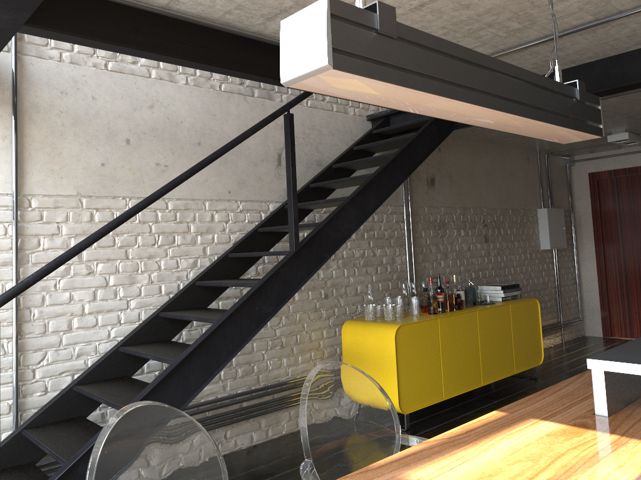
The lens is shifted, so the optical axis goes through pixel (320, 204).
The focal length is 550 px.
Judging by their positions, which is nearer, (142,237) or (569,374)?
(142,237)

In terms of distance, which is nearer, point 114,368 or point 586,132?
point 586,132

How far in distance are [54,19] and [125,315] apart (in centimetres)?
181

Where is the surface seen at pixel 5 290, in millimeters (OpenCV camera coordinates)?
(-1670, 459, 2942)

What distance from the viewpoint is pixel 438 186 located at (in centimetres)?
562

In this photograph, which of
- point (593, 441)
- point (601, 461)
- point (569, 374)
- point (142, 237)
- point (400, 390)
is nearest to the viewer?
point (601, 461)

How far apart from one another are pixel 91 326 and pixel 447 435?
226 cm

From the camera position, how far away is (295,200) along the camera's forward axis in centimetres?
312

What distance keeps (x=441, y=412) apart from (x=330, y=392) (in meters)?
2.92

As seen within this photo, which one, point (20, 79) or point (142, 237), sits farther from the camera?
point (142, 237)

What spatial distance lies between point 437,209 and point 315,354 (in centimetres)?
208

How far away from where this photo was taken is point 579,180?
768 centimetres

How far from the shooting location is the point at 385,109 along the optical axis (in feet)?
17.0

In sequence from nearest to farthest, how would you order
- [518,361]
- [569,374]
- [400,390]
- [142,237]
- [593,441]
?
[593,441] < [142,237] < [400,390] < [518,361] < [569,374]

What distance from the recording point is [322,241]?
3.25 metres

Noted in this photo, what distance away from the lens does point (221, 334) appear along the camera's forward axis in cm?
274

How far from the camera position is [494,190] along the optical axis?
20.8 feet

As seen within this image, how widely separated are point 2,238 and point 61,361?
751mm

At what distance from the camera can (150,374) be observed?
3424 millimetres

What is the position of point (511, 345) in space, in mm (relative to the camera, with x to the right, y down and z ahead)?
(1745, 1291, 5054)

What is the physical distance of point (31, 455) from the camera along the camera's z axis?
9.01 feet

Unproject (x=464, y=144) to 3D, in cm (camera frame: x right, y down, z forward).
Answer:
(156, -65, 601)

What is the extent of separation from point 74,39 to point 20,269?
1383mm
